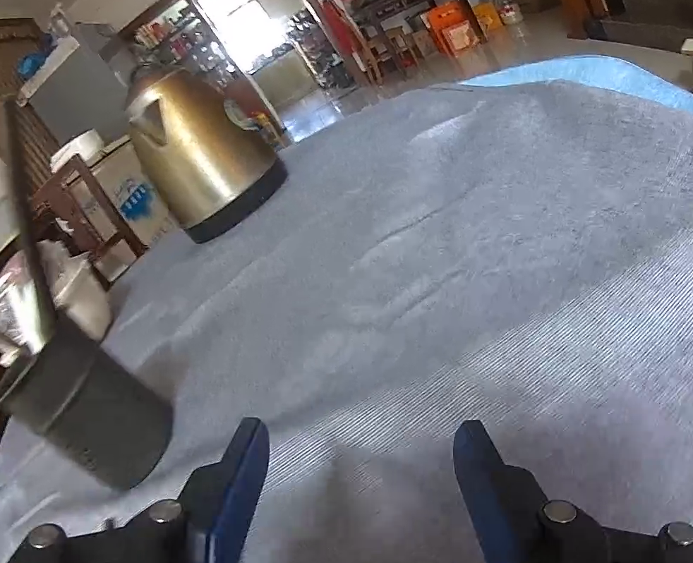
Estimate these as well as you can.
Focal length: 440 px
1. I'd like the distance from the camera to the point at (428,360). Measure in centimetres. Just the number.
18
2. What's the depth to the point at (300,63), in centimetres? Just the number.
419
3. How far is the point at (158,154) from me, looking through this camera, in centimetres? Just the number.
44
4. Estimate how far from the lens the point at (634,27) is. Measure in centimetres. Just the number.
179
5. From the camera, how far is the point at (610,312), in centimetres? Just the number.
15
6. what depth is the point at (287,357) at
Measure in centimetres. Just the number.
24
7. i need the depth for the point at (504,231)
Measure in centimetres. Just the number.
22
